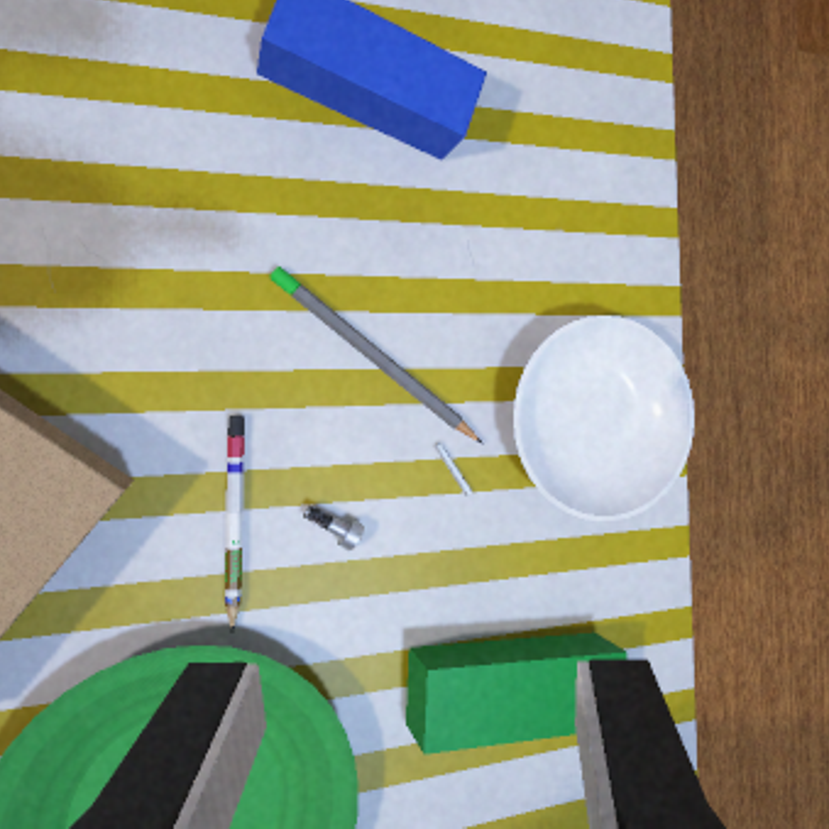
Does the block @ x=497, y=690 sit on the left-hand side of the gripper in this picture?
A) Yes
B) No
B)
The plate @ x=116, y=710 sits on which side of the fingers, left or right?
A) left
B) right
A)
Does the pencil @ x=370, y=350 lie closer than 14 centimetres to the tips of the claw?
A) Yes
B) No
B)
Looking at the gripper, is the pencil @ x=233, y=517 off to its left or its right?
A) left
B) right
A)
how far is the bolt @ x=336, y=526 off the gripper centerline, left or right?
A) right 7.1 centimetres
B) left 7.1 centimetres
B)
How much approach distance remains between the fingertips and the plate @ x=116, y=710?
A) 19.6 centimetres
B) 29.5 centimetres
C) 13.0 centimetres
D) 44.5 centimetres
A)
